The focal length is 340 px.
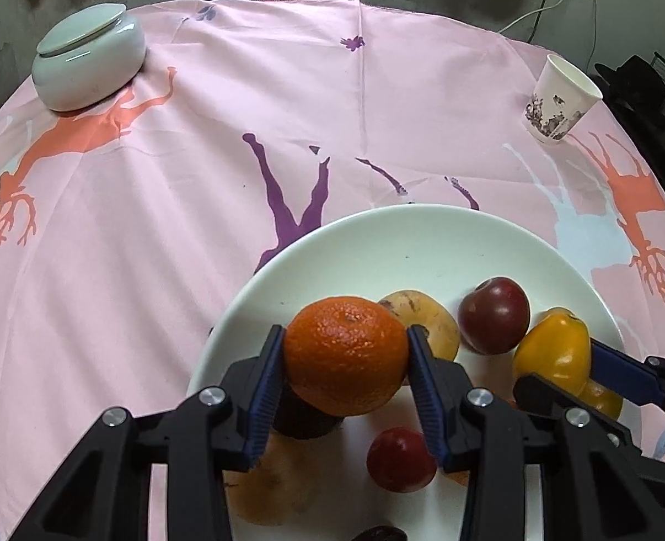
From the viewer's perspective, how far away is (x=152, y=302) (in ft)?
0.571

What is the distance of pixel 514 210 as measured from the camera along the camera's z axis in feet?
0.792

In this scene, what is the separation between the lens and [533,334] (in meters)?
0.135

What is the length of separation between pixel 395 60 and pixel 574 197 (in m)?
0.241

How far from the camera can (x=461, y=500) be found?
138 millimetres

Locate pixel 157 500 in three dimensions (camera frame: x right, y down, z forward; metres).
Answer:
(-0.090, 0.119, 0.127)

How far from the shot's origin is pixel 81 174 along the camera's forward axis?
21.1 cm

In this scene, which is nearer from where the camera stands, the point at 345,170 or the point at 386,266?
the point at 386,266

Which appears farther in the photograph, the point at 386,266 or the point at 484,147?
the point at 484,147

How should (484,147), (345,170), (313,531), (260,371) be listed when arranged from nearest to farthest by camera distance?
(260,371) → (313,531) → (345,170) → (484,147)

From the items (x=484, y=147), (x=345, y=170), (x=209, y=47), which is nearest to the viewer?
(x=345, y=170)

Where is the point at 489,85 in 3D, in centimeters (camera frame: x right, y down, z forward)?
(18.6, -21.7, 32.8)

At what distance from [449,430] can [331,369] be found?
0.145 ft

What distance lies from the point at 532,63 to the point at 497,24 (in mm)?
597

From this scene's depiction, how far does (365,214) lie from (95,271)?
0.171m

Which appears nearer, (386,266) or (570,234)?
(386,266)

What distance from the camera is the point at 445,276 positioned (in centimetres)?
19.0

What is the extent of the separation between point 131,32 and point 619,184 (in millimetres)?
553

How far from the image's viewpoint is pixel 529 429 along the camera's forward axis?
69mm

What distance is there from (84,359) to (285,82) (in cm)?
28.2

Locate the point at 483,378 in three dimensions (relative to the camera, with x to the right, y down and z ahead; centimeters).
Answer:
(8.3, 6.2, 17.0)

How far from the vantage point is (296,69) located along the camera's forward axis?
0.968ft

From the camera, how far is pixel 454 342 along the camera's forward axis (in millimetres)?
151
